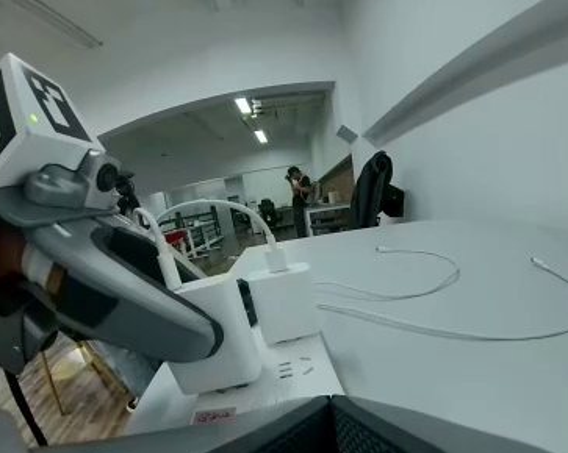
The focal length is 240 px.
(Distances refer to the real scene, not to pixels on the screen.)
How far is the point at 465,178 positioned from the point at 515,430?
1.466 metres

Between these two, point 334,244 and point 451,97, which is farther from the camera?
point 451,97

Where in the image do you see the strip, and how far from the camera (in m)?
(266,385), 0.135 m

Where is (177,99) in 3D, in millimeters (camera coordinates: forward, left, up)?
(2745, 1288, 1533)

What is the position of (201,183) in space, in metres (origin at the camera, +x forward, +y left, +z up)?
(6.012, 2.053, 1.092)

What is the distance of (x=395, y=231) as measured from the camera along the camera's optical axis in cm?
73.3

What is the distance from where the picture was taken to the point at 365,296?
288 mm

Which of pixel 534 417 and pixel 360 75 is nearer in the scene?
pixel 534 417

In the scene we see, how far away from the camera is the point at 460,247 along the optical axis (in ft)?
1.380

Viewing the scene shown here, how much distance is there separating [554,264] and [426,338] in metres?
0.329

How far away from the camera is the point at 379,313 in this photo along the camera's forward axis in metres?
0.234

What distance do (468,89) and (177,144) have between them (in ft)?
20.067

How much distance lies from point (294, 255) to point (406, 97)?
5.014 feet

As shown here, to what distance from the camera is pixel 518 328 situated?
135mm

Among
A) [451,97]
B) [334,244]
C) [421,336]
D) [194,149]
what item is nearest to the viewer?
[421,336]

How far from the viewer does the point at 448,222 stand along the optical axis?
0.758 meters

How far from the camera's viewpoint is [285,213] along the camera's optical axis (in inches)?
220.60

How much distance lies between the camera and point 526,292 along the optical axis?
0.185m
